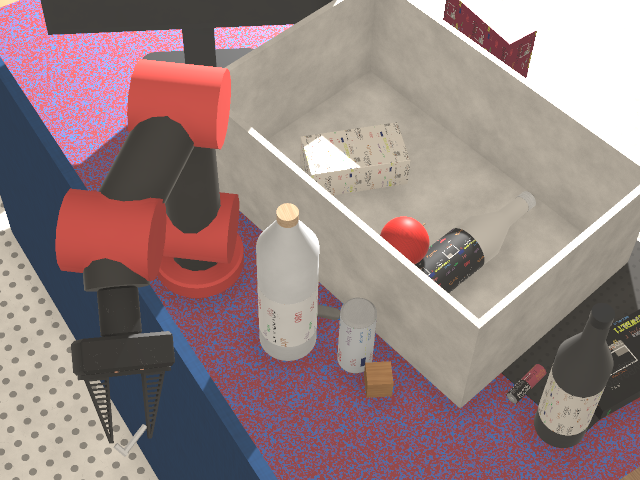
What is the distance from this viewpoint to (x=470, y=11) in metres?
1.941

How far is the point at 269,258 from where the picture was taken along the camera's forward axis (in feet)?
5.253

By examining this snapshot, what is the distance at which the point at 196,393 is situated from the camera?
164.8cm

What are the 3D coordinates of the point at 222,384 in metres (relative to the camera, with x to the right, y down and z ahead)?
(-0.146, 0.217, 1.761)

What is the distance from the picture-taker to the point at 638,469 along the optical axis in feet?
3.811

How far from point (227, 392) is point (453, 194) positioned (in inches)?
20.78

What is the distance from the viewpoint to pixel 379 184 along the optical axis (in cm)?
198.0

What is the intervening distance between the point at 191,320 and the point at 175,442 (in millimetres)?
274

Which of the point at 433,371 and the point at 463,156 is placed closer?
the point at 433,371

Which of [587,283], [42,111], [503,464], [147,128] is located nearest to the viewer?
[147,128]

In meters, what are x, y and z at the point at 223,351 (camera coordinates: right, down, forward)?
(-0.148, 0.171, 1.796)

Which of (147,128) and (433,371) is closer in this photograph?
(147,128)

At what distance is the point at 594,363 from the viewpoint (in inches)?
60.70

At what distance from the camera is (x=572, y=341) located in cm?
155.9

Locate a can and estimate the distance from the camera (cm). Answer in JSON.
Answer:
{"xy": [356, 334], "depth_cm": 168.5}

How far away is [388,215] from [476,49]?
1.006 ft

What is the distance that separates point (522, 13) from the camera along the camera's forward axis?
3.221 metres

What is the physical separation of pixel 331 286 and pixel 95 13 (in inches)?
24.09
